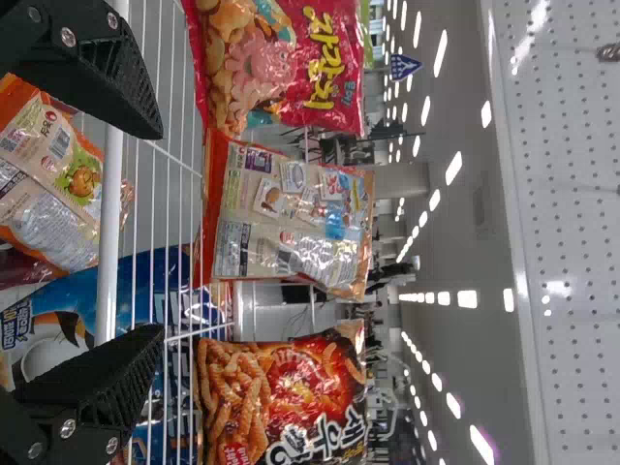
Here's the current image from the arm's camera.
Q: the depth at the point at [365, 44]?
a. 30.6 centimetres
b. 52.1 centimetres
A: b.
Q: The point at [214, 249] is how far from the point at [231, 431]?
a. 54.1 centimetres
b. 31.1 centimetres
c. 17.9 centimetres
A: c.
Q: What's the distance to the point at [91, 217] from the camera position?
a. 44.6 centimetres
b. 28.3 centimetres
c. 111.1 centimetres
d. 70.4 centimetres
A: a.
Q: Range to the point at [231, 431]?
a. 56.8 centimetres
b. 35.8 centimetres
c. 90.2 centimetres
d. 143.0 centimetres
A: b.
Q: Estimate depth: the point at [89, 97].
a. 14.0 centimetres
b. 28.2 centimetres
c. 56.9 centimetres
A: a.
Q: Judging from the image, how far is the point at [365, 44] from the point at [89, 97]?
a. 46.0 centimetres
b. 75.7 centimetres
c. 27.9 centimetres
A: a.
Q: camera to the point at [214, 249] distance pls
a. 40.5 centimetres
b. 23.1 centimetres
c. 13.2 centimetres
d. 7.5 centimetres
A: a.
